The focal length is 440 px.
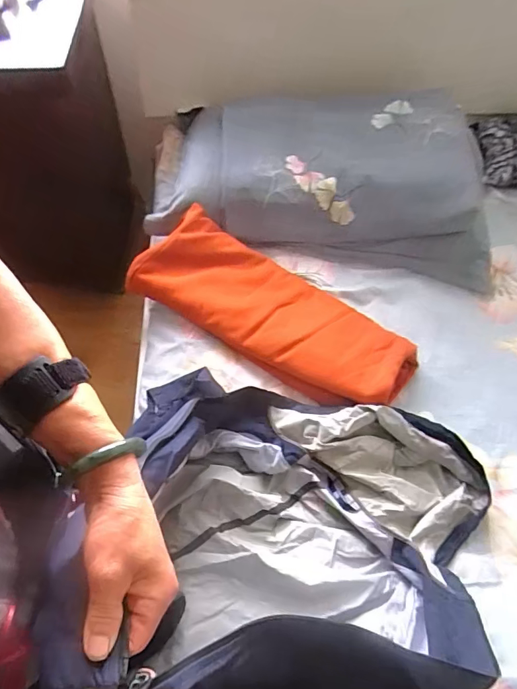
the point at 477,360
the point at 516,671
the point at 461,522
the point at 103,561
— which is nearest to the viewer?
the point at 103,561

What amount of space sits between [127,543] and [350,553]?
18.02 inches

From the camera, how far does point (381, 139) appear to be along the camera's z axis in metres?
0.959

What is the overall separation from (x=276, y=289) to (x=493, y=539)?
554 mm

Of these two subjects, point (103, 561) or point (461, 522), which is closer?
point (103, 561)

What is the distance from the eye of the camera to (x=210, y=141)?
977 mm

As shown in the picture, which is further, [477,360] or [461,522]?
[477,360]

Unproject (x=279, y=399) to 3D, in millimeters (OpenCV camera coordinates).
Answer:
(35, 97, 761)

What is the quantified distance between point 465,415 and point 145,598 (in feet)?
2.271

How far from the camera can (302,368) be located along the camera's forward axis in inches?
30.62

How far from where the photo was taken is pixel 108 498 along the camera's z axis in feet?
0.943

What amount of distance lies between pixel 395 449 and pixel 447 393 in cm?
17.4

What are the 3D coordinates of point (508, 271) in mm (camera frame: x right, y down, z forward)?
(511, -144, 984)

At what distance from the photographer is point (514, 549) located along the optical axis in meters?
0.687

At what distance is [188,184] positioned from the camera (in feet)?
3.312

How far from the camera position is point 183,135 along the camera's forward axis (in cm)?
110.8

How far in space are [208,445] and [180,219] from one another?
483 mm

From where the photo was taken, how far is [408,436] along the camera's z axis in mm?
715

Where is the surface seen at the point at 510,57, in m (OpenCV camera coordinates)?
(0.644, -0.731, 1.298)

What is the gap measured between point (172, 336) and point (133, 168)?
2.856ft

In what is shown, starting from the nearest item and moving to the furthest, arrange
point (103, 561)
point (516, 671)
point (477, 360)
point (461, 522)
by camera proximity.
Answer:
point (103, 561)
point (516, 671)
point (461, 522)
point (477, 360)

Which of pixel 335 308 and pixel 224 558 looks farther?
pixel 335 308

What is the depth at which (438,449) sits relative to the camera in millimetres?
724
